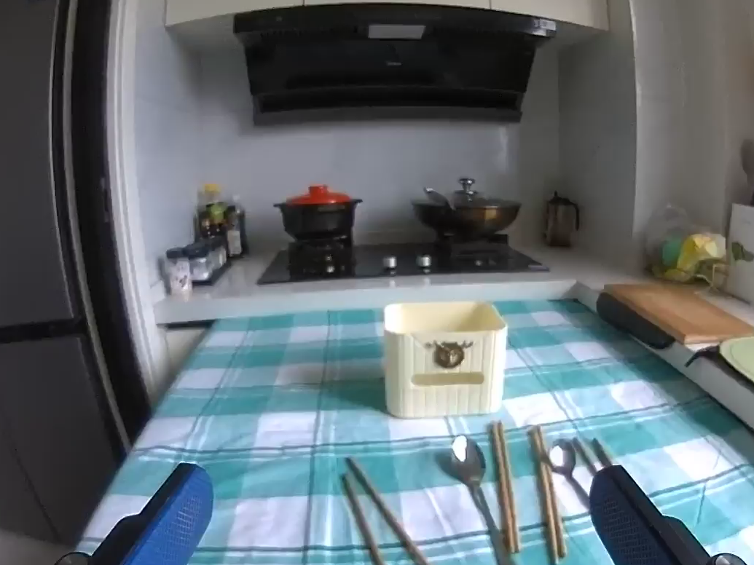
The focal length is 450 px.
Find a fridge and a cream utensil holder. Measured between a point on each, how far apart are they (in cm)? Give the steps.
Fridge: at (20, 392), depth: about 91.4 cm
Cream utensil holder: at (441, 349), depth: about 57.4 cm
Difference across the image: about 111.0 cm
Depth difference = 91.4 - 57.4 = 34.0 cm
Distance = sqrt(difference across the image^2 + depth difference^2) = sqrt(111.0^2 + 34.0^2) = 116.1 cm
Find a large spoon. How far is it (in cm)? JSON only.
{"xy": [465, 461], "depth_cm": 49.3}
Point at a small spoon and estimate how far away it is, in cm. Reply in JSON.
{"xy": [562, 457], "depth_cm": 49.0}
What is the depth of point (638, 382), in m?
0.678
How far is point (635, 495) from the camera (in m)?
0.088
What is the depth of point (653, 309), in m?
0.775
